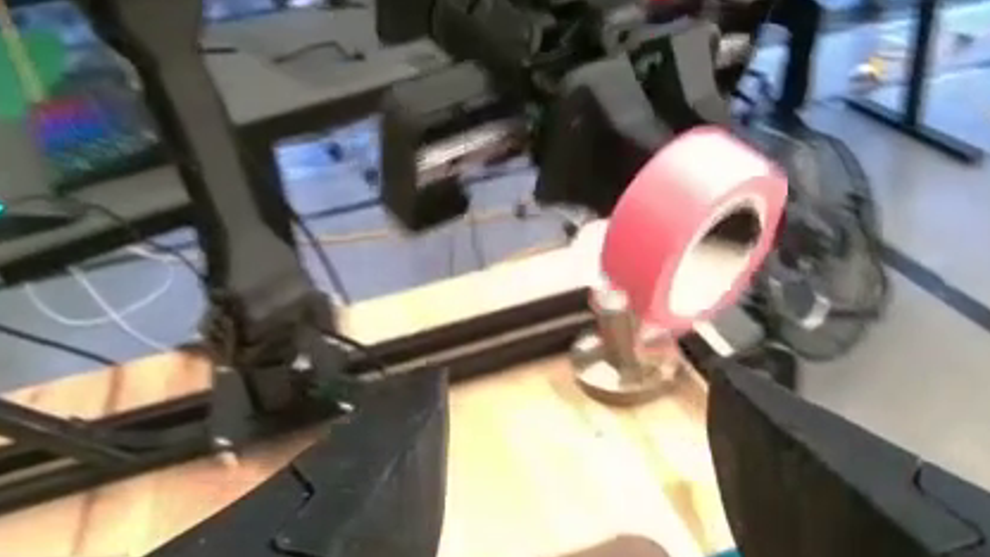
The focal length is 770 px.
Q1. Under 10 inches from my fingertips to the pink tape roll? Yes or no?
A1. Yes

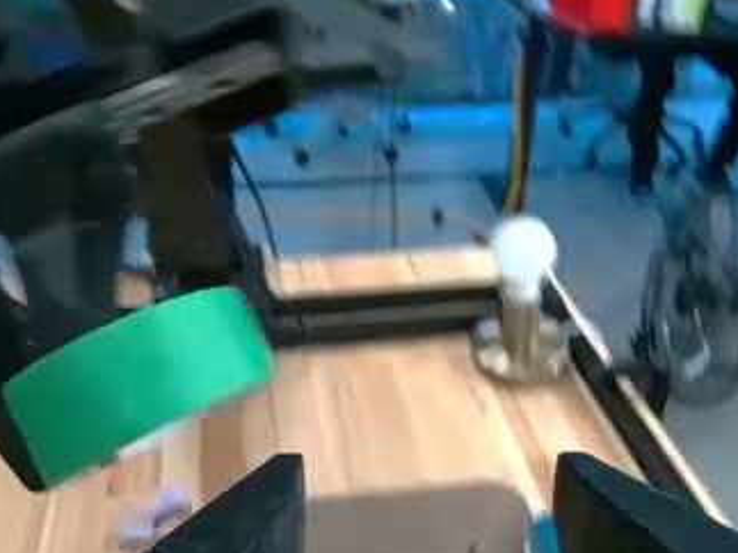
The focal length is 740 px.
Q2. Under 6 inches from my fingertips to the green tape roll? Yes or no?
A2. Yes

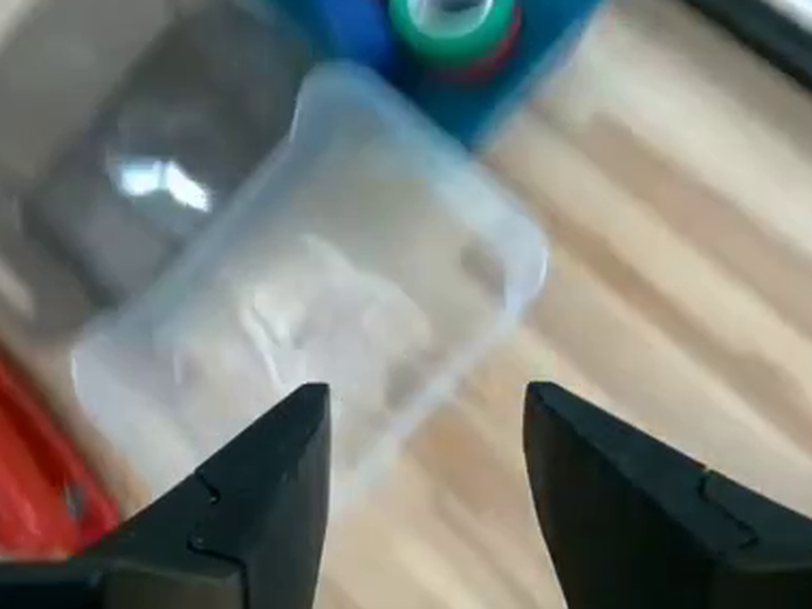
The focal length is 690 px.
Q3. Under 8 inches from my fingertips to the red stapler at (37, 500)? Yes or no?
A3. No

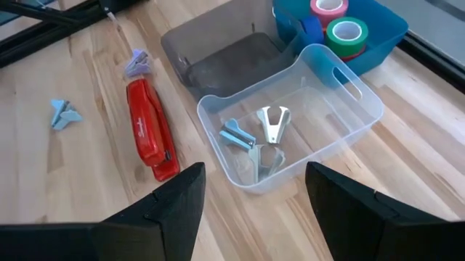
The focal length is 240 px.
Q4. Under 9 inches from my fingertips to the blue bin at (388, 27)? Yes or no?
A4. No

